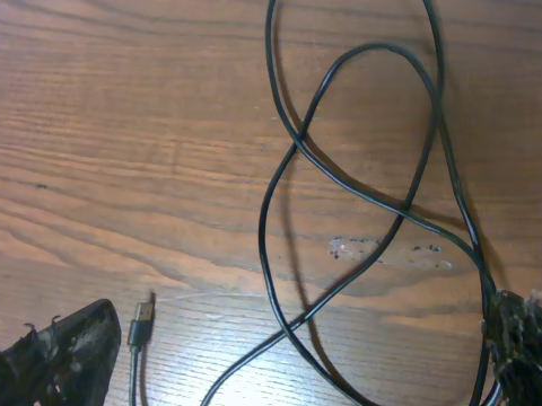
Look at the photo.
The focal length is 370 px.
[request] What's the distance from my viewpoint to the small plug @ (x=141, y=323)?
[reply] Somewhere near 27.1 cm.
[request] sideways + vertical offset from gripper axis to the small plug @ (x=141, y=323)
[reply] Move 11.4 cm left and 12.4 cm down.
